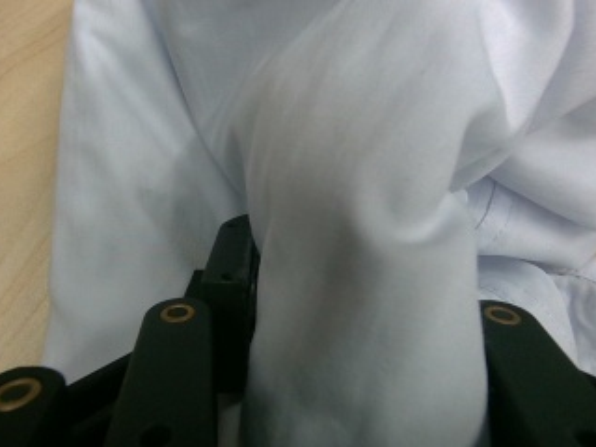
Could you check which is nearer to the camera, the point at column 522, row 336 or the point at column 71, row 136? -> the point at column 522, row 336
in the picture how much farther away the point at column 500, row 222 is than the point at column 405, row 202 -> 4.6 centimetres
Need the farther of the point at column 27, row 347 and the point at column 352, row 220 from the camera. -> the point at column 27, row 347
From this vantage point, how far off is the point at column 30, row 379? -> 5.9 centimetres
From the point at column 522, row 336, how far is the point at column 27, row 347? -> 12.2 centimetres
